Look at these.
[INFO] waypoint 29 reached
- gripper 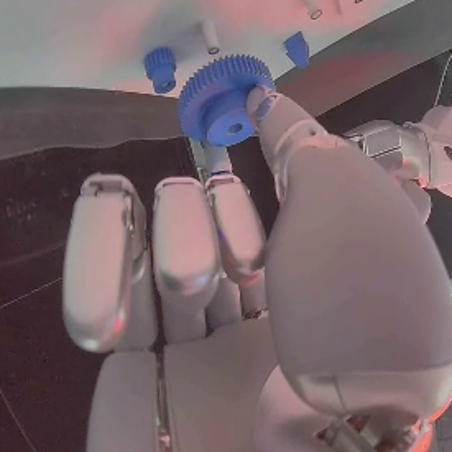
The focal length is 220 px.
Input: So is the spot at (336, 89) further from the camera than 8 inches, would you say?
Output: Yes.
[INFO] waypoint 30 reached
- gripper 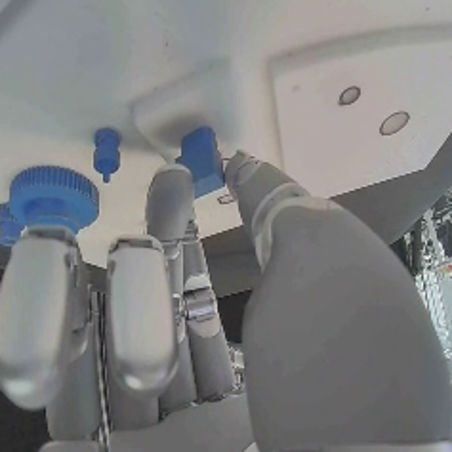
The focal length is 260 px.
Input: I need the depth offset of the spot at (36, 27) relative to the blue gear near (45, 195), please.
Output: -2.5 inches.
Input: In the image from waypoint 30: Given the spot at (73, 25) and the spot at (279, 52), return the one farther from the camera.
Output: The spot at (279, 52).
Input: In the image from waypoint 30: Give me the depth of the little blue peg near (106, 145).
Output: 4.8 inches.
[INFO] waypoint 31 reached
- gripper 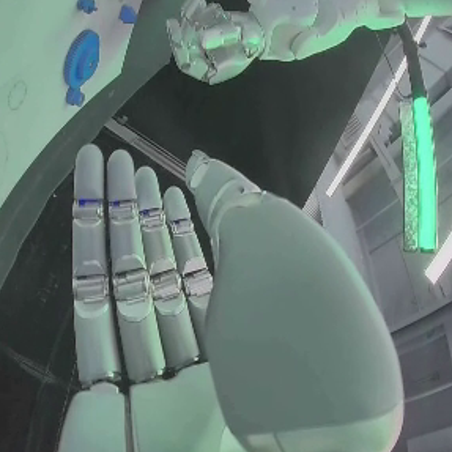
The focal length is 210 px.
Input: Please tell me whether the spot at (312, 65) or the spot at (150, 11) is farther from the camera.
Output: The spot at (312, 65).
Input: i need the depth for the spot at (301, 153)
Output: 54.8 inches.
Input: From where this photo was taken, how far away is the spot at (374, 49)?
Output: 39.7 inches.
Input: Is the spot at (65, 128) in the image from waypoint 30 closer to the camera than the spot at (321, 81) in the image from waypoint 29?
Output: Yes.
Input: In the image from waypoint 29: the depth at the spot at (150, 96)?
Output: 7.6 inches.
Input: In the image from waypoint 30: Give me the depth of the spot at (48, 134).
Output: 4.5 inches.
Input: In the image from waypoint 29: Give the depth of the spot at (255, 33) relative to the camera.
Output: 6.1 inches.
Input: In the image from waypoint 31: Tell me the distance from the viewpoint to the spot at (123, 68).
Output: 14.6 inches.
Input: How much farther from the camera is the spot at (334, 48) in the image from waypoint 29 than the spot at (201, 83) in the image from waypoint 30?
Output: 4.2 inches.
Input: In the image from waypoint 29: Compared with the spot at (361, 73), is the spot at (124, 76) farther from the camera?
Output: No.
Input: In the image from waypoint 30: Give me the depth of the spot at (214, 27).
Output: 3.5 inches.
